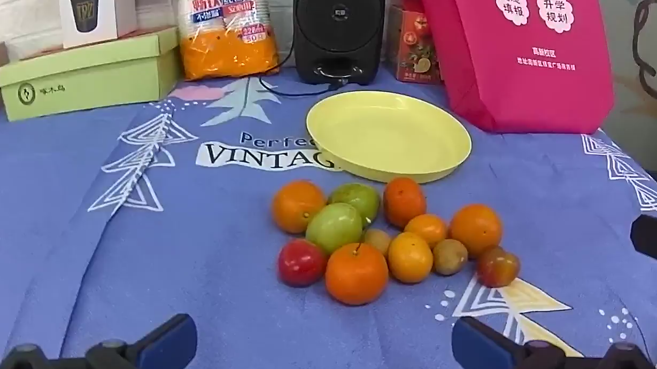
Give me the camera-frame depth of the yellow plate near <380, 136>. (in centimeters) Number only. 45.2
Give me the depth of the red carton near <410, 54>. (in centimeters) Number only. 55.1
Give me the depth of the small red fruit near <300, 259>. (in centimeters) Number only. 27.4
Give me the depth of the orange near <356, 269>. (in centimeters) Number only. 25.8
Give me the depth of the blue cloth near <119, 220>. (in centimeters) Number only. 32.1
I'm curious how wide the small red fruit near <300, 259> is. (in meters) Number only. 0.034
